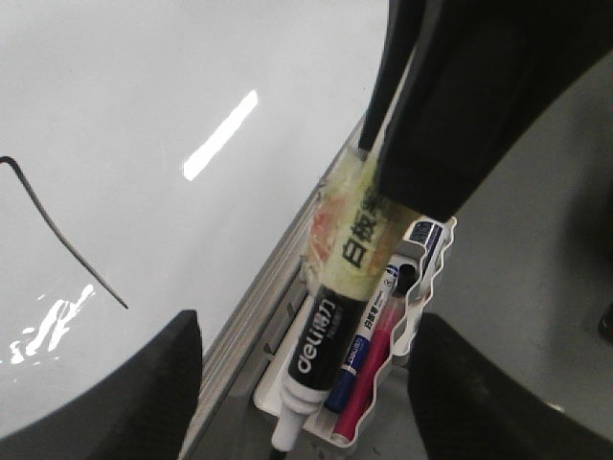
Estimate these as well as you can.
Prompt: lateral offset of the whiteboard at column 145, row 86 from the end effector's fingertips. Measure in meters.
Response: 0.081 m left

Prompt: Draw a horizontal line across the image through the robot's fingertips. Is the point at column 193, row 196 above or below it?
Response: above

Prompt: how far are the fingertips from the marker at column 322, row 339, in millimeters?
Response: about 19 mm

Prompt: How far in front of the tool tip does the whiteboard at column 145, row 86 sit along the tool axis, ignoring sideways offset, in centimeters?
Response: about 15.7 cm

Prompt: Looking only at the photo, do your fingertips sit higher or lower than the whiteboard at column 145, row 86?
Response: lower

